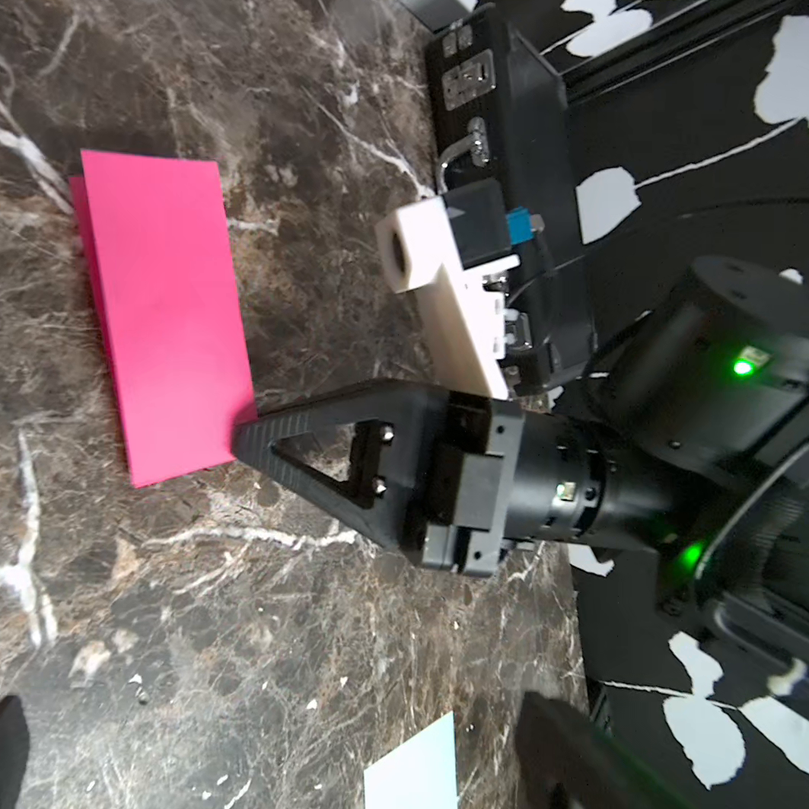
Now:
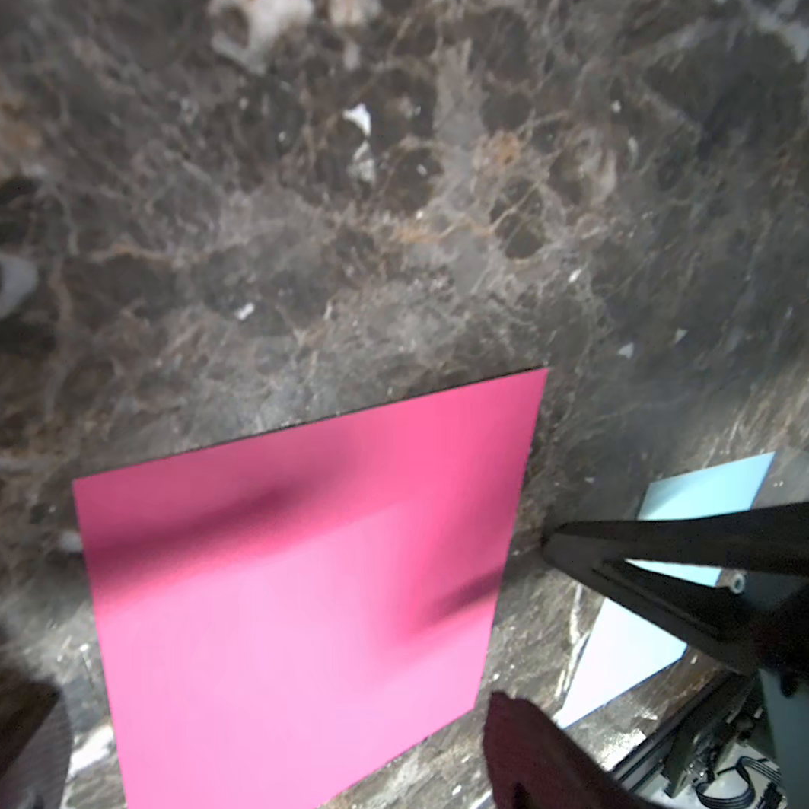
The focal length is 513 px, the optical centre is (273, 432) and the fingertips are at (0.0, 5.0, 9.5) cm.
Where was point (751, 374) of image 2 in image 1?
[406, 677]
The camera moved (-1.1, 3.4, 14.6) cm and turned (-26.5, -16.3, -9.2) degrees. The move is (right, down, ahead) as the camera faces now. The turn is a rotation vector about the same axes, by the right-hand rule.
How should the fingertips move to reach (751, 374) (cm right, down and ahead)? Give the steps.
In image 1: (406, 677)
Lens distortion: small
Corrected for the turn = (406, 677) rotated by (26.5, 16.3, 9.2) degrees = (530, 463)
Disparity in x = 530 - 751 = -221 px
Pixels from centre = 530 - 273 = 257 px
Depth = (focal length * move right - pixels from centre * move ahead) / disparity = (513 * (-1.1) - 257 * 14.6) / (-221) = (-564.3 - 3752.2) / (-221) = -4316.5 / (-221) = 19.5 cm
Right of the camera: about 18.3 cm
Down from the camera: about -2.0 cm
From the fingertips = (right, down, depth) - fingertips = (18.3, -2.0, 19.5) - (0.0, 5.0, 9.5) = (18.3, -7.0, 10.0) cm
Between the fingers? no
